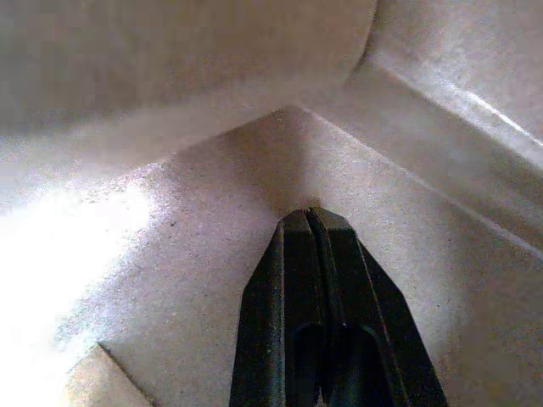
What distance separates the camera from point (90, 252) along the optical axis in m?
0.086

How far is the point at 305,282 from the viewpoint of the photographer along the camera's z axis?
6.7 cm

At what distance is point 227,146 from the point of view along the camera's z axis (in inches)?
3.75

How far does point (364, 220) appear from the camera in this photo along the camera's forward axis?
0.325 ft

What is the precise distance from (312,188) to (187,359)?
0.194ft

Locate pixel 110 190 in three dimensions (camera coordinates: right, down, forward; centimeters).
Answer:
(-4.3, -0.3, 9.3)

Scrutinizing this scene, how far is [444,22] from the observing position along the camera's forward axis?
0.074 m

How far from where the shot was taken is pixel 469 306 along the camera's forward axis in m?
0.097

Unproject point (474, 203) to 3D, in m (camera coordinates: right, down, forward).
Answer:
(0.064, 0.000, 0.102)

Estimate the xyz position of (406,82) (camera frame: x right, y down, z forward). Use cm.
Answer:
(3.8, -3.3, 9.1)

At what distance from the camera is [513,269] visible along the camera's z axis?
0.316 ft

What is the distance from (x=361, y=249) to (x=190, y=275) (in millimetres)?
46

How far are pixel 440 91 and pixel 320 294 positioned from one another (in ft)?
0.211

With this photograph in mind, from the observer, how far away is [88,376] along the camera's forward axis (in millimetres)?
90

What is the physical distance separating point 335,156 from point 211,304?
2.18 inches

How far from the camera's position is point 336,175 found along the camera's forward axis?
9.8cm

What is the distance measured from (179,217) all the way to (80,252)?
26mm

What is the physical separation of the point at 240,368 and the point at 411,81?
0.082 meters
